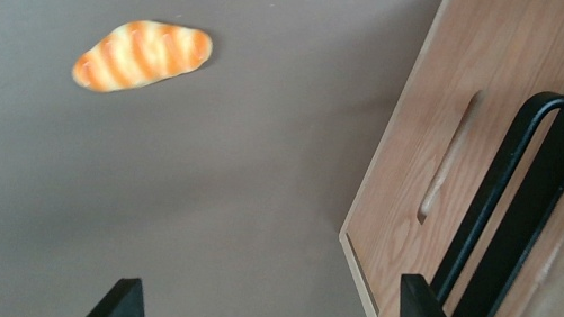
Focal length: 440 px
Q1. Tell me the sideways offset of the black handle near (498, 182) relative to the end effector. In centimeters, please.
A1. 12.1 to the right

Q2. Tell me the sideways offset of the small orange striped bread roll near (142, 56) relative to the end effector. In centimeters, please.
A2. 13.9 to the left

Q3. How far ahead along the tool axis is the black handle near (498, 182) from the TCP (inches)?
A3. 3.1

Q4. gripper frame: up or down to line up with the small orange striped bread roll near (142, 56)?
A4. up

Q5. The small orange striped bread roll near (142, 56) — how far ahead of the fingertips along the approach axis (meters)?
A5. 0.272

